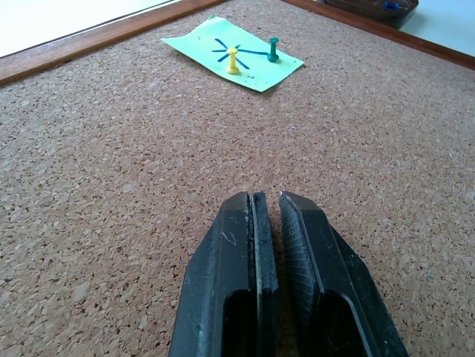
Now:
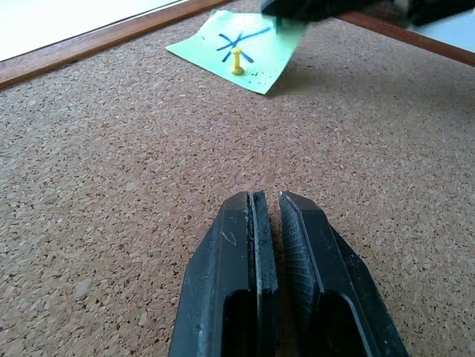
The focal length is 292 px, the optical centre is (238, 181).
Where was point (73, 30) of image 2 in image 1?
[65, 29]
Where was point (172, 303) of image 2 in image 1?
[172, 306]
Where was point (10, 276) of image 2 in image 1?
[6, 281]
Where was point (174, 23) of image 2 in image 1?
[168, 23]
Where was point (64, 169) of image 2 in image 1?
[59, 171]
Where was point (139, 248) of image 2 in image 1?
[137, 251]
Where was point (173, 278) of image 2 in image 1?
[173, 280]
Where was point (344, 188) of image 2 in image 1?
[341, 188]
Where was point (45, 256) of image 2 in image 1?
[42, 260]
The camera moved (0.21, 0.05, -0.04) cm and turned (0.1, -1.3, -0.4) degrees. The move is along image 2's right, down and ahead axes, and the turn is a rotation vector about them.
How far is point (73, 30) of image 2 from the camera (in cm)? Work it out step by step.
Match in image 1: (65, 29)
Lens distortion: small
With the camera's turn undone = (65, 29) rotated by (-0.1, 1.3, 0.4) degrees = (75, 30)
Parallax in x = 75 - 73 = 2 px, too small to triangulate
Depth: about 19.7 cm
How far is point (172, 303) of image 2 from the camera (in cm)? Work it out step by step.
Match in image 1: (172, 306)
Lens distortion: small
With the camera's turn undone = (172, 306) rotated by (-0.1, 1.3, 0.4) degrees = (178, 306)
Parallax in x = 178 - 172 = 6 px, too small to triangulate
Depth: about 8.6 cm
